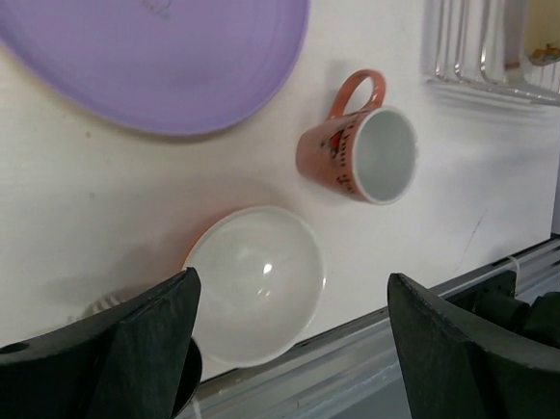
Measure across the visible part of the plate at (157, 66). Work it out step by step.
Actual size: about 15.6 cm
Opposite edges: (28, 67), (292, 67)
Apparent size = 292 - 28 = 264 px
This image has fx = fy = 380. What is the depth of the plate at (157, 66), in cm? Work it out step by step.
Distance = focal length * actual size / apparent size = 380 * 15.6 / 264 = 22.5 cm
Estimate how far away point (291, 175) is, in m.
0.330
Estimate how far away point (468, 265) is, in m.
0.522
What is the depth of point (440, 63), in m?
0.413
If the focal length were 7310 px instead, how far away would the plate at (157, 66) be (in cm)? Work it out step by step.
Distance = focal length * actual size / apparent size = 7310 * 15.6 / 264 = 432.0 cm
